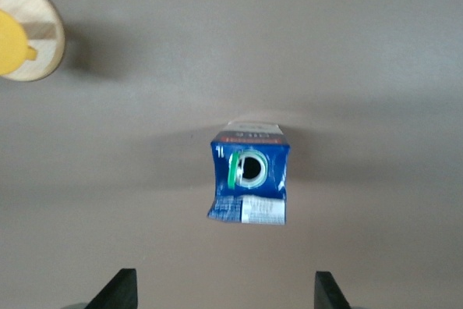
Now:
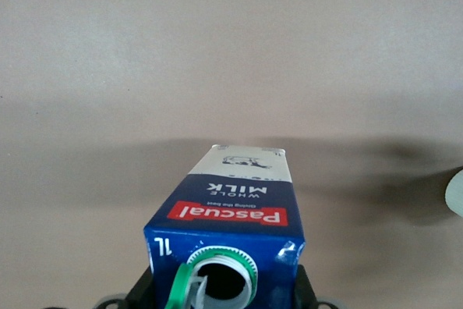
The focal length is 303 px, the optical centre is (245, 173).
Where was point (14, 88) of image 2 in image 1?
[205, 128]
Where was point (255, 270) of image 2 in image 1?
moved
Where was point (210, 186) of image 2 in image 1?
moved
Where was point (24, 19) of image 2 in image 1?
[224, 68]
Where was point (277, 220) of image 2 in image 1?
moved
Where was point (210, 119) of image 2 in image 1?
[384, 148]
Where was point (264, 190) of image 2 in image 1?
moved
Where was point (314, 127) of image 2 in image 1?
out of view
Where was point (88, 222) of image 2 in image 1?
[257, 248]
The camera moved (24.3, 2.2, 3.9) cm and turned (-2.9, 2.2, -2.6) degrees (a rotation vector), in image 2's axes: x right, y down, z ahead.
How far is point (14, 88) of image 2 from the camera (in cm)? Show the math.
Match in image 1: (205, 128)
Lens distortion: small
Corrected for the turn = (205, 128) rotated by (2.9, -2.2, 2.6) degrees = (195, 110)
Disparity in x = 195 - 14 = 181 px
Pixels from centre = 195 - 245 = -50 px
Depth = (focal length · move right - pixels from centre · move ahead) / disparity = (303 · 24.3 - (-50) · 3.9) / 181 = (7362.9 - (-195)) / 181 = 7557.9 / 181 = 41.8 cm
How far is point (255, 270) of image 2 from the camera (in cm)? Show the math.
Match in image 1: it moved, so can't triangulate
Depth ≈ 13.6 cm
